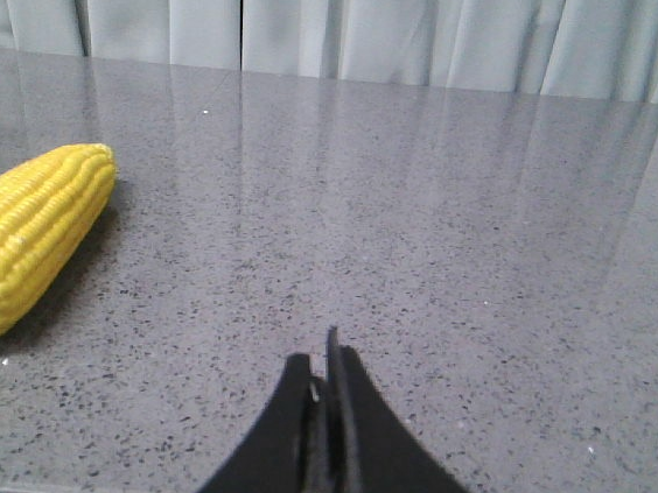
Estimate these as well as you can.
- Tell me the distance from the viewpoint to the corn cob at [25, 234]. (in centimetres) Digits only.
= 24.1
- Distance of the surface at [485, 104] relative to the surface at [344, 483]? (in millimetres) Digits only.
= 676
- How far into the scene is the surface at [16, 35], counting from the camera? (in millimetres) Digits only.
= 721
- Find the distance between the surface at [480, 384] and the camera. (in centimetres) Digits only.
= 24.5
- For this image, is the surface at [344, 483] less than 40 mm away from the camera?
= no
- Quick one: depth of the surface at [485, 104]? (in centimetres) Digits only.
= 69.5
